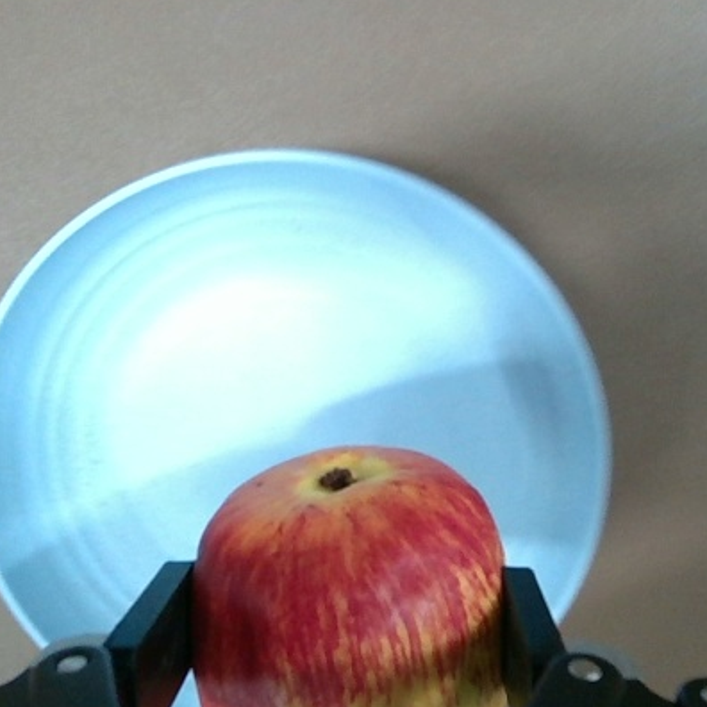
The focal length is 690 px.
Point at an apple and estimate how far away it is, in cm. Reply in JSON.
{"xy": [347, 582], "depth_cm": 12.4}
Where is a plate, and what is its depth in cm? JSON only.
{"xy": [256, 307], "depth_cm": 22.4}
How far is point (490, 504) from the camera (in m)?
0.237
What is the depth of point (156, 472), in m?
0.235
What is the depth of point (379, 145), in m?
0.219
